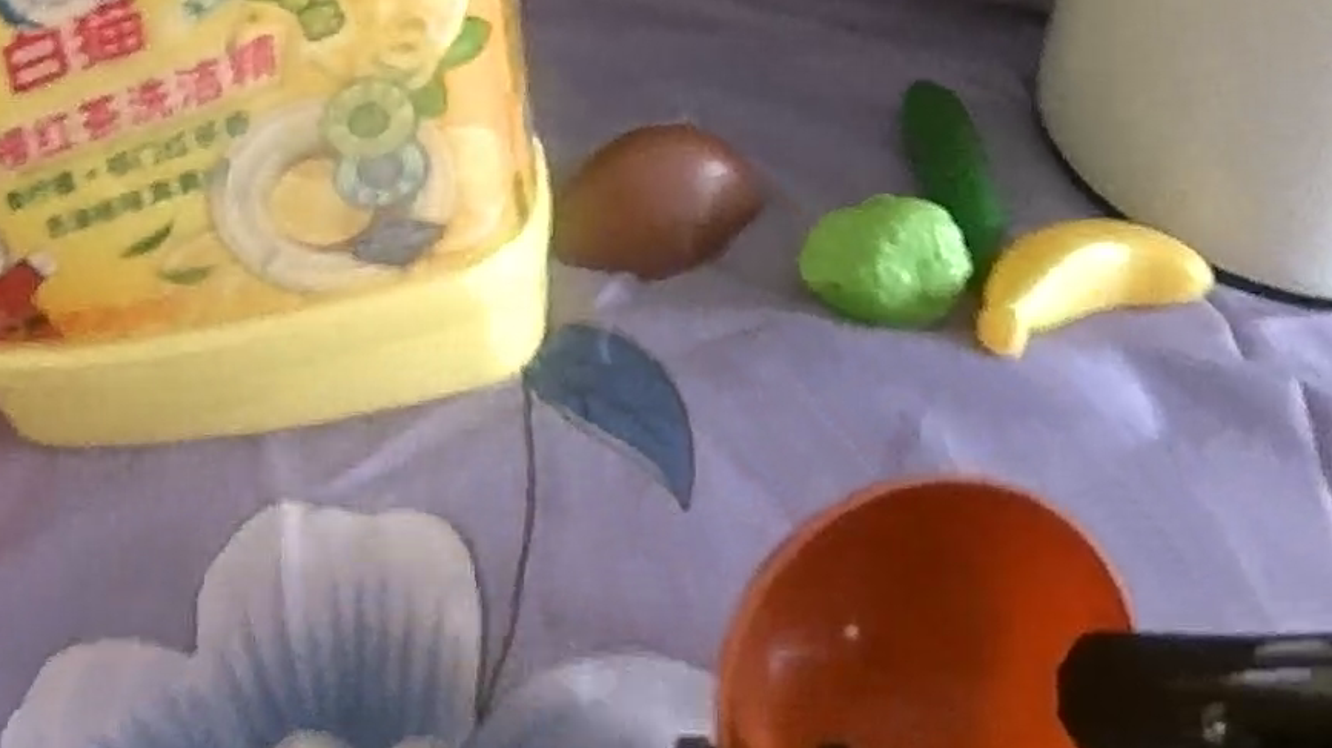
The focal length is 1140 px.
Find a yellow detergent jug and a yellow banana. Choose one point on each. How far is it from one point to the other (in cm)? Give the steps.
Yellow detergent jug: pixel (132, 14), depth ≈ 15.7 cm
Yellow banana: pixel (1093, 275), depth ≈ 26.6 cm
Offset in the image plane ≈ 18.7 cm
Depth offset = 26.6 - 15.7 = 10.9 cm
Straight-line distance = sqrt(offset in the image plane^2 + depth offset^2) = sqrt(18.7^2 + 10.9^2) = 21.6 cm
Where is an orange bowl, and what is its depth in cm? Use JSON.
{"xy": [916, 675], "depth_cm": 16.3}
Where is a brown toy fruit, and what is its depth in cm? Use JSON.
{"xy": [662, 198], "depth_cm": 27.7}
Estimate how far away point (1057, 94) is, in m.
0.310
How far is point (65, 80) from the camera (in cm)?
16.3
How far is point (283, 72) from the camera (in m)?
0.176
